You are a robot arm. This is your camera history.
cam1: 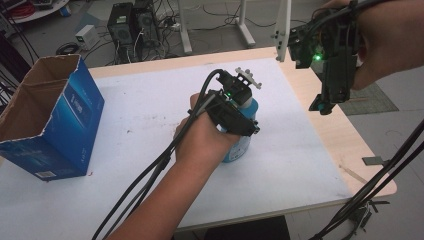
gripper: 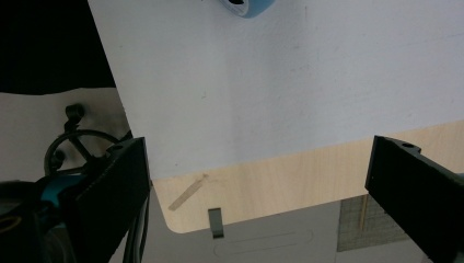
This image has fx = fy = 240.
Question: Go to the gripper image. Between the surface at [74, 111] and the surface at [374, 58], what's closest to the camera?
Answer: surface at [374, 58]

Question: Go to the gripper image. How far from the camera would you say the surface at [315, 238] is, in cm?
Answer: 138.4

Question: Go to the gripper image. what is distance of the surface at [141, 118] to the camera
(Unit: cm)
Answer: 30.1

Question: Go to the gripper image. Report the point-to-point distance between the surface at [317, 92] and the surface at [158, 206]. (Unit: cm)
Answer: 107.4

